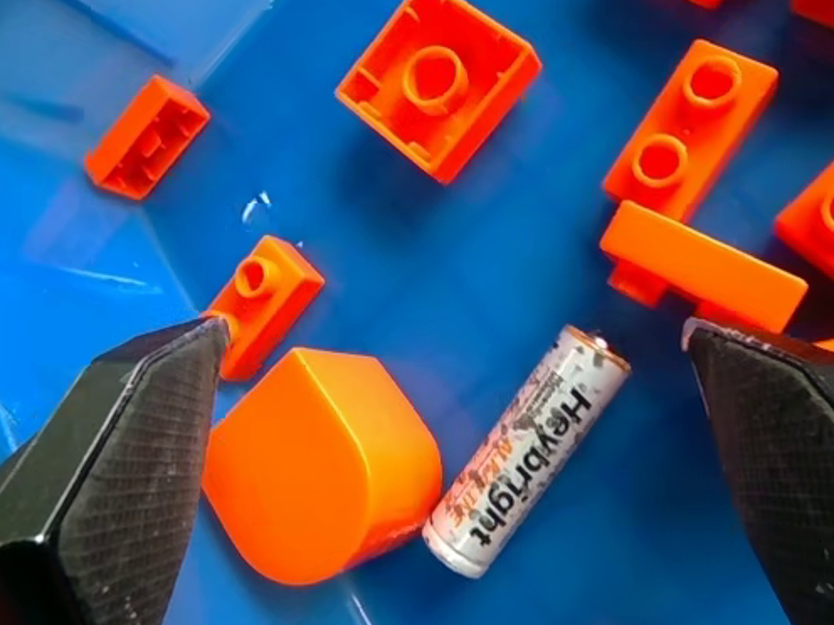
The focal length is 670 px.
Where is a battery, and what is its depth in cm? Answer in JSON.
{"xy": [579, 375], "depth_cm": 12.1}
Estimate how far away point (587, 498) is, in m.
0.129
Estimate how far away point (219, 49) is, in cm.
19.2
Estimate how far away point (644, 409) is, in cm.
12.7
